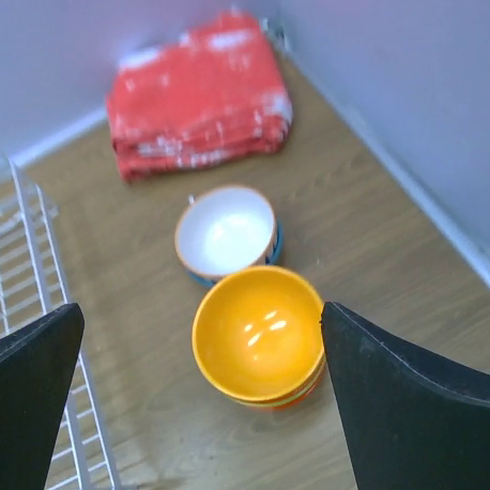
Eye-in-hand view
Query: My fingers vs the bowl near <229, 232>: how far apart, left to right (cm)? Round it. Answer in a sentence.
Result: The side-to-side move that centers the gripper on the bowl near <229, 232> is 2 cm right.
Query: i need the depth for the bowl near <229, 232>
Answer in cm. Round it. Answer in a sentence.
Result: The estimated depth of the bowl near <229, 232> from the camera is 47 cm.
